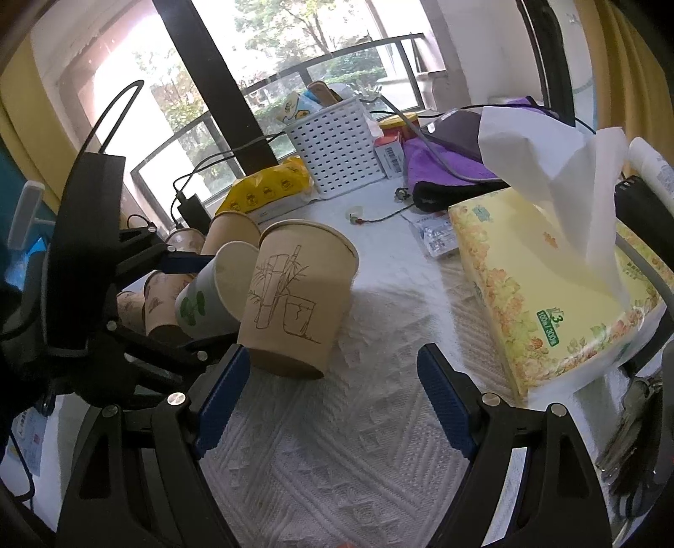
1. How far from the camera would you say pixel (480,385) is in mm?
107 mm
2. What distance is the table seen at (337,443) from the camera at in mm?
117 mm
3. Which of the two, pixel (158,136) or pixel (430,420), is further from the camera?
Pixel (158,136)
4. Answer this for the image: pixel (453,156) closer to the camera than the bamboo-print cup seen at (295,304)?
No
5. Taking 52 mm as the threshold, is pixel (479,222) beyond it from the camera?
Yes
